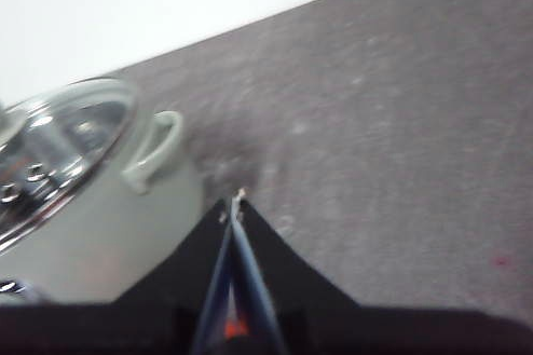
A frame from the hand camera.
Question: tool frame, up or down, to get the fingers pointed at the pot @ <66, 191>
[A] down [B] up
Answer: [A]

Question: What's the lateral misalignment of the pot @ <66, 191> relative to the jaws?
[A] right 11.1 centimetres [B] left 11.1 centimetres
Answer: [B]

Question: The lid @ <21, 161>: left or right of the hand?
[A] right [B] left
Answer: [B]

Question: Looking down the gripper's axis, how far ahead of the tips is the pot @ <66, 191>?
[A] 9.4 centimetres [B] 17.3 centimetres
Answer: [B]

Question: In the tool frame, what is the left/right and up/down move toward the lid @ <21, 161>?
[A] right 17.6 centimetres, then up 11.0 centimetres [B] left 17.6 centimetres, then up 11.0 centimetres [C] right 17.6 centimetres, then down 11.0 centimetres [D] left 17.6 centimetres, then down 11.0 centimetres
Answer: [D]

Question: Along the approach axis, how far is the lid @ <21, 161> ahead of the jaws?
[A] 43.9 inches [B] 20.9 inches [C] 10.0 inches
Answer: [C]

